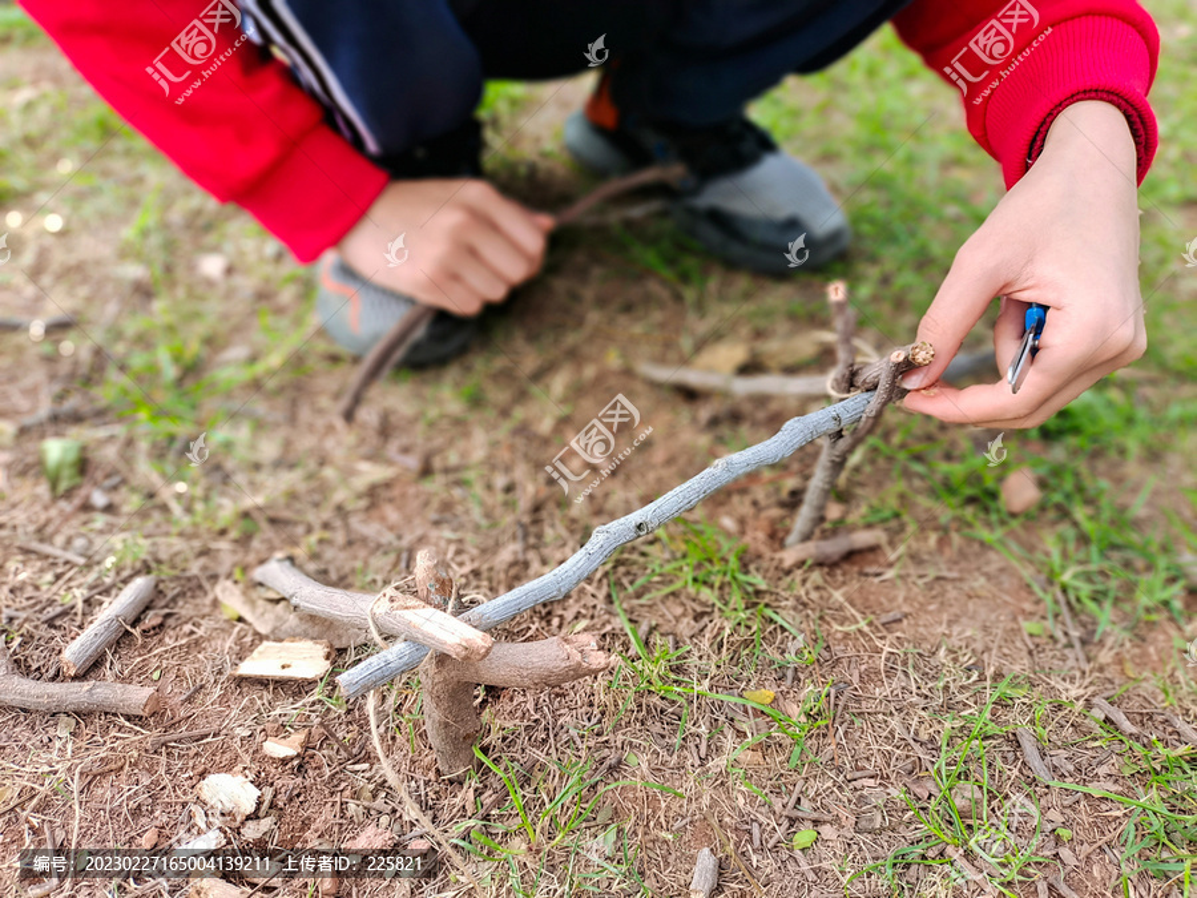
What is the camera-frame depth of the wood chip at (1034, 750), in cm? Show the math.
Edges: (1020, 727), (1045, 781)
Physical span across the view ≈ 3.2 cm
Span in the image = √((1045 − 1020)² + (781 − 727)²) = 60 px
Focal length ≈ 960 px
Depth = focal length × physical span ÷ span in the image = 960 × 3.2 ÷ 60 = 51.2 cm
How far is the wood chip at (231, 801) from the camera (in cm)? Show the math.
Edges: (208, 775), (250, 814)
Physical span across the view ≈ 2.9 cm
Span in the image = √((250 − 208)² + (814 − 775)²) = 57 px
Depth = focal length × physical span ÷ span in the image = 960 × 2.9 ÷ 57 = 48.8 cm
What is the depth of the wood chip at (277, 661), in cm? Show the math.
Edges: (237, 668), (330, 667)
Physical span across the view ≈ 5.1 cm
Span in the image = √((330 − 237)² + (668 − 667)²) = 93 px
Depth = focal length × physical span ÷ span in the image = 960 × 5.1 ÷ 93 = 52.6 cm
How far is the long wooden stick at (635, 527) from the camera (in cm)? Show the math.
Edges: (342, 695), (871, 395)
Physical span across the view ≈ 29.0 cm
Span in the image = √((871 − 342)² + (695 − 395)²) = 608 px
Depth = focal length × physical span ÷ span in the image = 960 × 29.0 ÷ 608 = 45.8 cm
